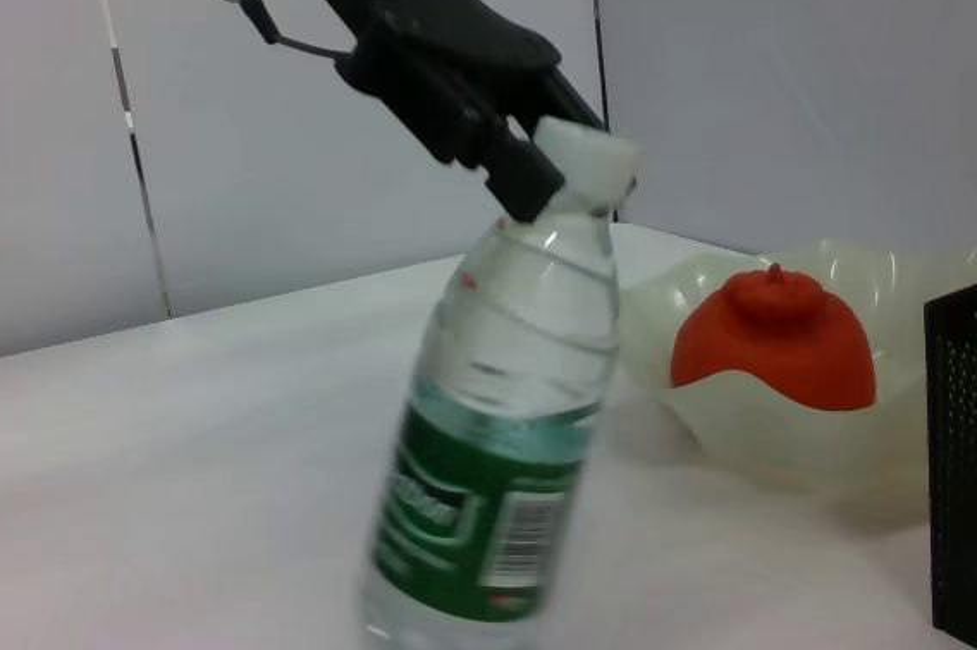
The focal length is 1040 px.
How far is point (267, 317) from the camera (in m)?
0.798
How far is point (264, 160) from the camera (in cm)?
85.2
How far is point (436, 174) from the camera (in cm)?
90.0
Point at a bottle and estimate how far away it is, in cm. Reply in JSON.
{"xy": [520, 344], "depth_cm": 30.5}
